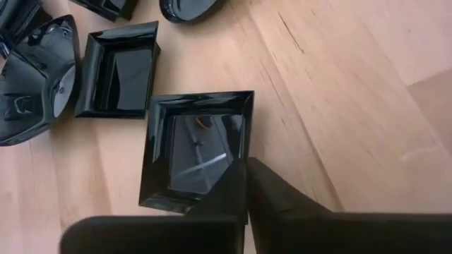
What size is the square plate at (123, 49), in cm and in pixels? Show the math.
Physical size ~ 6.4 cm
Edges: (111, 117), (126, 27)
Apparent size = sqrt((126 - 111)**2 + (117 - 27)**2) = 91 px
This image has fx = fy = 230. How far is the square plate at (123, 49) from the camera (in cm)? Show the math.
Distance from the camera = focal length * physical size / apparent size = 230 * 6.4 / 91 = 16.2 cm
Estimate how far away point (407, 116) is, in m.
0.103
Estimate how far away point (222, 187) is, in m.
0.074
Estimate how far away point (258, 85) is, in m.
0.131
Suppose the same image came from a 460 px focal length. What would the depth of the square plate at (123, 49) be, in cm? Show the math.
Distance from the camera = focal length * physical size / apparent size = 460 * 6.4 / 91 = 32.4 cm
